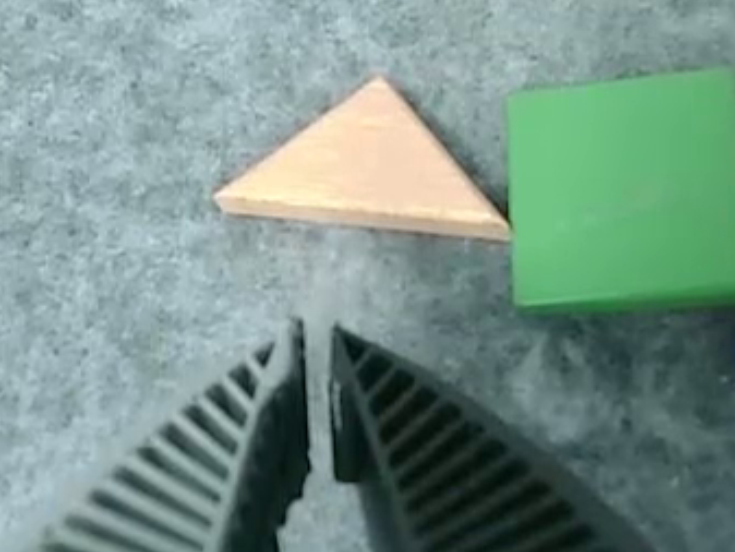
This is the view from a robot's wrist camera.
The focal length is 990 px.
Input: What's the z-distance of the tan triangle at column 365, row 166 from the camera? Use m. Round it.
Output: 0.17 m
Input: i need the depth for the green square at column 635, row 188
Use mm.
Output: 151 mm
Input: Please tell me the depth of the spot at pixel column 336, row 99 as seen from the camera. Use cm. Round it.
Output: 18 cm
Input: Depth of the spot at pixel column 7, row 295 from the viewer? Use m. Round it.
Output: 0.19 m
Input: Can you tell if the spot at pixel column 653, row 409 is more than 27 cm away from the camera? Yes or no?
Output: No
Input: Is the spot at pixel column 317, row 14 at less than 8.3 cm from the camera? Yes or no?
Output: No
